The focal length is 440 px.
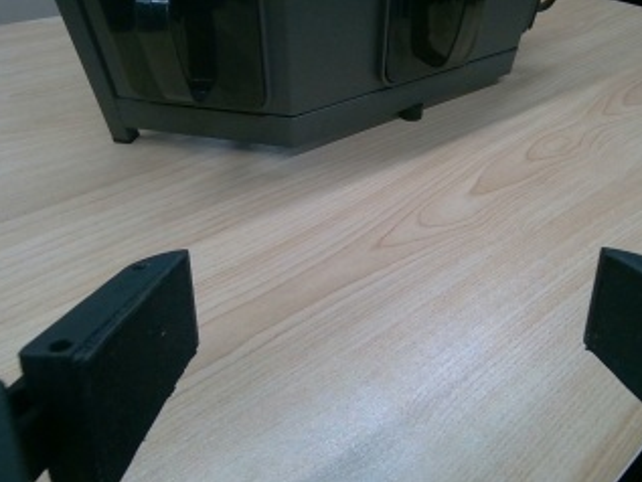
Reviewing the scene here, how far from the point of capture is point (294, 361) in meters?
0.165

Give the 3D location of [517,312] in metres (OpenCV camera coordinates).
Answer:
(0.082, 0.030, 0.179)

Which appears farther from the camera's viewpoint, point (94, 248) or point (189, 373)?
point (94, 248)

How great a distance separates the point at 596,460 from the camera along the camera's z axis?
0.136 meters

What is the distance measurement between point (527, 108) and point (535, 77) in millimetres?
57

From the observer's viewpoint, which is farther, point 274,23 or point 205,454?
point 274,23

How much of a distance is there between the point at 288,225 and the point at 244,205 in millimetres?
29

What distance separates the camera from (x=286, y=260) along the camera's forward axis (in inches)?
8.04

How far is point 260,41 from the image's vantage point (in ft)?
0.683

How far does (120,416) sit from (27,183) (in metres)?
0.228

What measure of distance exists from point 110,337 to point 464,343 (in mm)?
138

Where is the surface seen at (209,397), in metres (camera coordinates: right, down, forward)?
(-0.039, 0.055, 0.155)

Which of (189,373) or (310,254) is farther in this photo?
(310,254)

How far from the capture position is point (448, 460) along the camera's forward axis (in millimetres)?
138

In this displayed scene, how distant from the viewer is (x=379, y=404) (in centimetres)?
15.2

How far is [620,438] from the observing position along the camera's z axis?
141 mm

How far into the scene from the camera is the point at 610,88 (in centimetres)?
33.1

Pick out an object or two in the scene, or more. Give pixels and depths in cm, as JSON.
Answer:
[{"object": "stand", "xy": [300, 59], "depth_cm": 21.9}]
